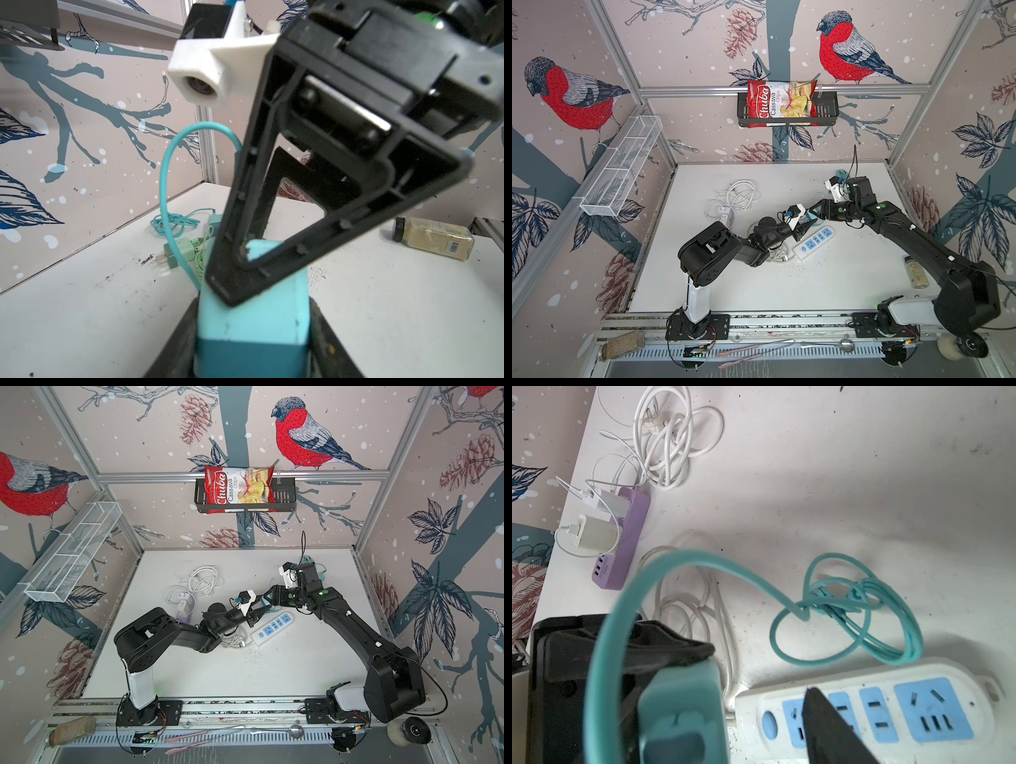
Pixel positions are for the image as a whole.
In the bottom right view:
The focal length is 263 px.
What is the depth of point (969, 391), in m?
0.213
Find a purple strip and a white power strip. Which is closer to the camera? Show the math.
Purple strip: pixel (622, 539), depth ≈ 42.1 cm
White power strip: pixel (875, 709), depth ≈ 19.3 cm
Compare the depths: 19.3 < 42.1
Closer to the camera: white power strip
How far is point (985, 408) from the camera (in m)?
0.206
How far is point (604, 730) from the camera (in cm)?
6.3
